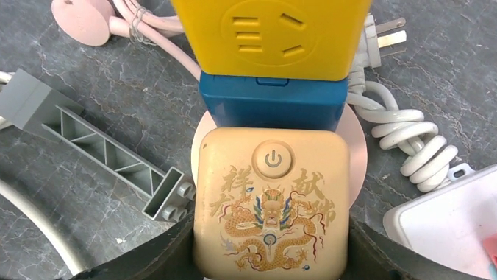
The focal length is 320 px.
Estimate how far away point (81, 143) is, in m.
0.206
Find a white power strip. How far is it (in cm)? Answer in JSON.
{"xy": [440, 224], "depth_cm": 16.7}
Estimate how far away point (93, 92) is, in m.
0.231
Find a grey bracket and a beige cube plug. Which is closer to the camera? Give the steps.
Grey bracket: pixel (40, 110), depth ≈ 19.9 cm
Beige cube plug: pixel (271, 206), depth ≈ 11.4 cm
Depths: 11.4 < 19.9
Closer to the camera: beige cube plug
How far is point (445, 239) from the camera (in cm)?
16.6
